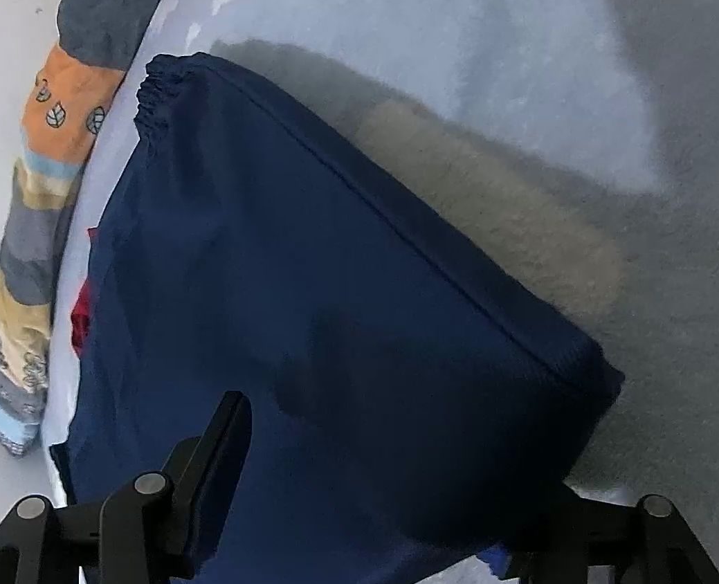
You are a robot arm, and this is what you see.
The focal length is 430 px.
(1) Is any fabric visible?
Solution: Yes, there is fabric.
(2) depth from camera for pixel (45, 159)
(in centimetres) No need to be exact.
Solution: 49
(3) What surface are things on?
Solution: They are on a soft, pale surface that looks like a bed.
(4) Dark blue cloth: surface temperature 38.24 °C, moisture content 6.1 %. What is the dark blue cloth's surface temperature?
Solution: The dark blue cloth's surface temperature is 38.24 °C.
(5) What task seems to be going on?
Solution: The gripper seems to be handling or folding a piece of clothing.
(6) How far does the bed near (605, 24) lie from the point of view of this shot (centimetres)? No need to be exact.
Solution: 8
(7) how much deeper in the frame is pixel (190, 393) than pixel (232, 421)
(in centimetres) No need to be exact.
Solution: 8
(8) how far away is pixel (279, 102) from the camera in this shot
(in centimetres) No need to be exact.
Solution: 15
